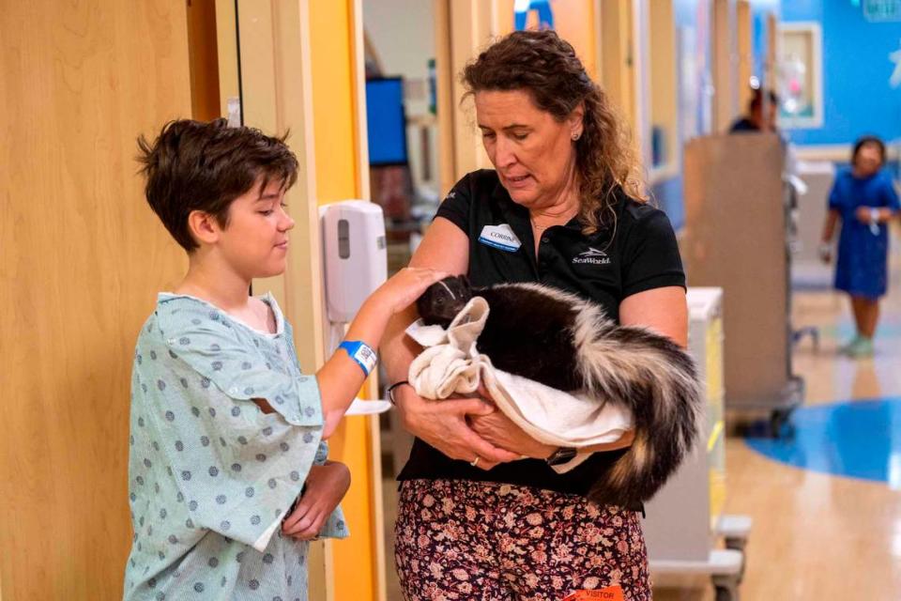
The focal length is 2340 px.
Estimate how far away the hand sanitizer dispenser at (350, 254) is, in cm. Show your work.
Endpoints: (343, 200), (349, 322)
True size ~ 28.2 cm
Size in the image = sqrt((349 - 343)**2 + (322 - 200)**2) = 122 px
Depth = focal length * true size / size in the image = 2340 * 28.2 / 122 = 540.9 cm
